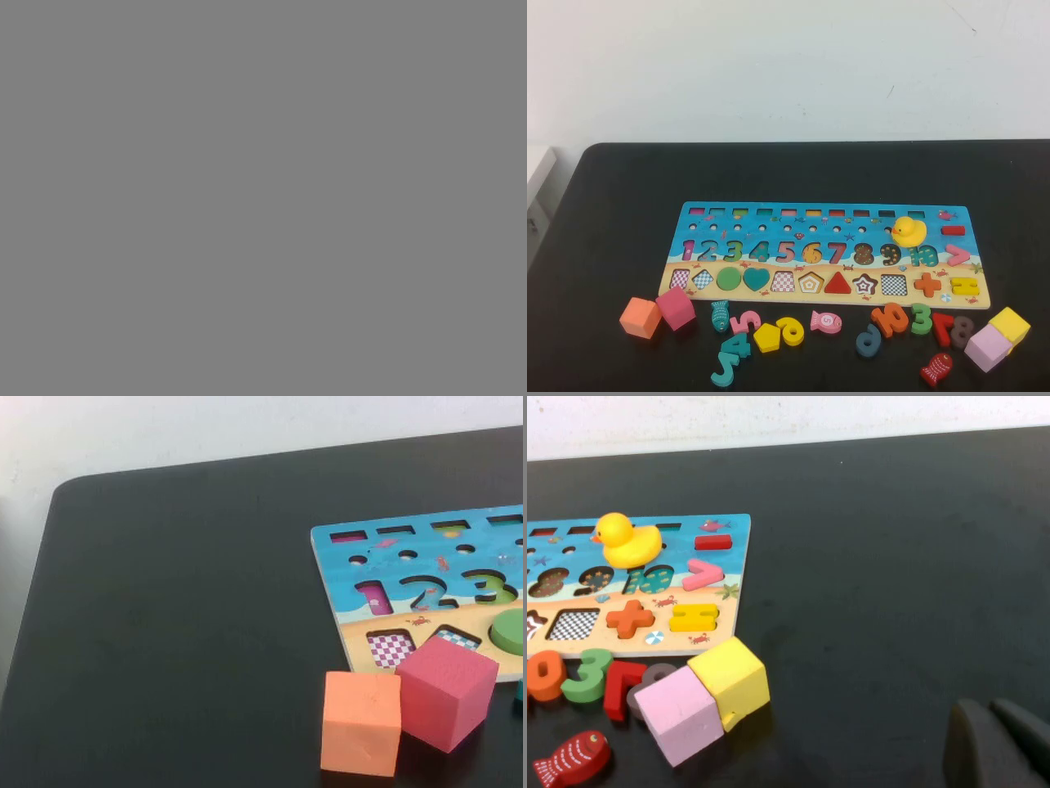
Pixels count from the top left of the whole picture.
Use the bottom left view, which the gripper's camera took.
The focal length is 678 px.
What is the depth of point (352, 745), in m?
0.339
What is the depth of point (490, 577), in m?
0.456
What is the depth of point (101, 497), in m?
0.645
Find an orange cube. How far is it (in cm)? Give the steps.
Position in the image: (361, 722)
Opposite edges: (359, 773), (364, 673)
Size in pixels = sqrt((364 - 359)^2 + (773 - 673)^2) = 100 px
Real size ≈ 5.2 cm
Distance from the camera = focal length * real size / size in pixels = 678 * 5.2 / 100 = 35.3 cm
